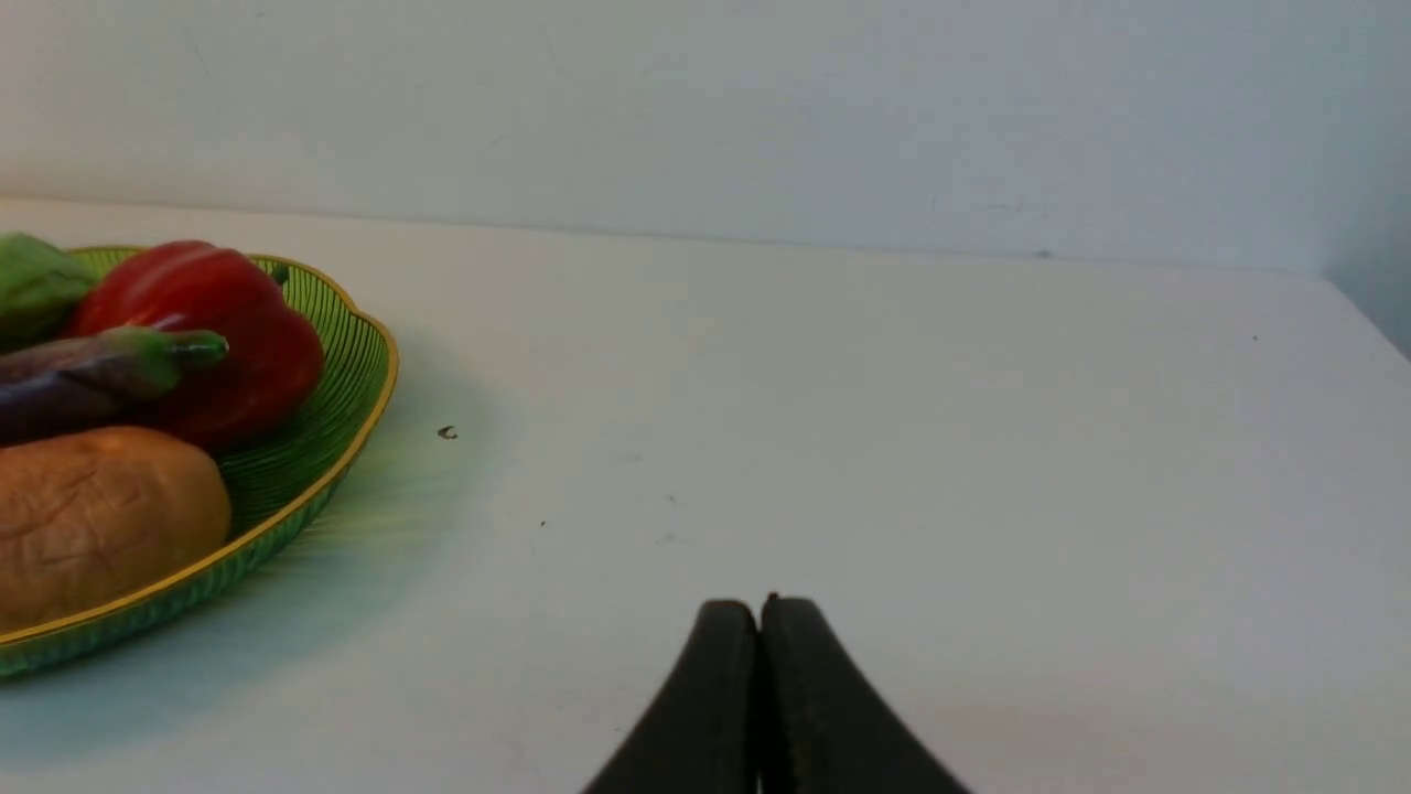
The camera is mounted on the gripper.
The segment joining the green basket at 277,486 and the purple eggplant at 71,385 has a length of 7.5 cm.
